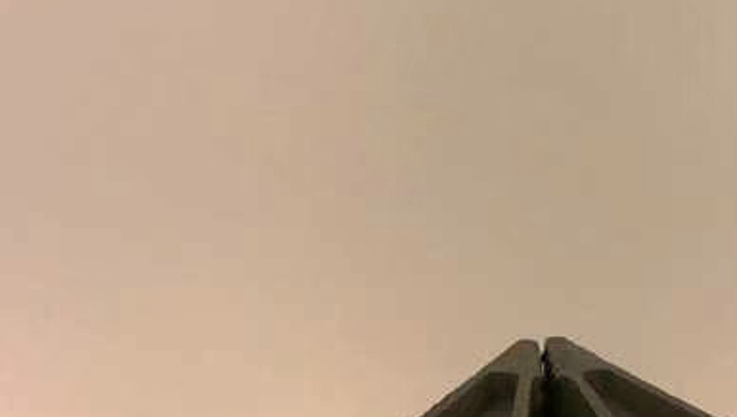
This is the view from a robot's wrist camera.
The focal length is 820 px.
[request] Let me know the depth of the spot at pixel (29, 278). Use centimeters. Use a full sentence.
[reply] The spot at pixel (29, 278) appears at a camera distance of 68.6 centimeters.
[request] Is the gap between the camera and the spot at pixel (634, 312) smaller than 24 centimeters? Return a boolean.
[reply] false
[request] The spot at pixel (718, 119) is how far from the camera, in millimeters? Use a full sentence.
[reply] The spot at pixel (718, 119) appears at a camera distance of 533 millimeters.
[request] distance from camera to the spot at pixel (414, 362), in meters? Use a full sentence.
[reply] The spot at pixel (414, 362) is at a depth of 0.639 meters.
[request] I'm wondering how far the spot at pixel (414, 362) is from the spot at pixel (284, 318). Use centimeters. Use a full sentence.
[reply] The estimated distance from the spot at pixel (414, 362) to the spot at pixel (284, 318) is 10.7 centimeters.
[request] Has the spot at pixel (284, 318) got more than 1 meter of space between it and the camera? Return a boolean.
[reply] false
